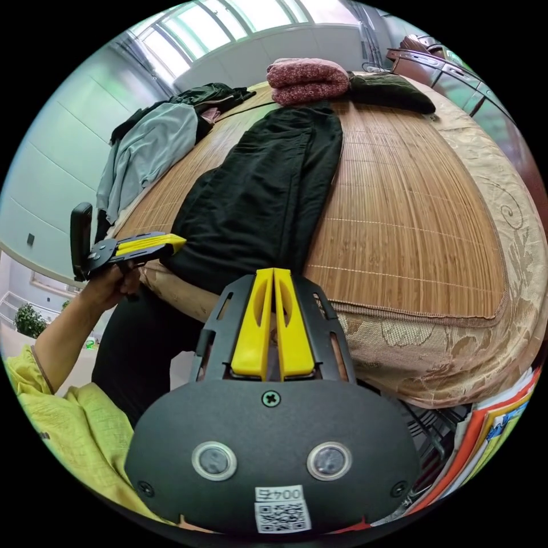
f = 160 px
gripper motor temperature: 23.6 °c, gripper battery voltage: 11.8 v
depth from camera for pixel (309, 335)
7.2 cm
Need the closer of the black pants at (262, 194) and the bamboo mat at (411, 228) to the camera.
the bamboo mat
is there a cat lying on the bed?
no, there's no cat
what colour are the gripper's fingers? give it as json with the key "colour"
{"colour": "yellow"}
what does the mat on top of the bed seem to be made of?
it seems to be made of bamboo strips.
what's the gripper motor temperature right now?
the gripper motor is at 23.6 °c.
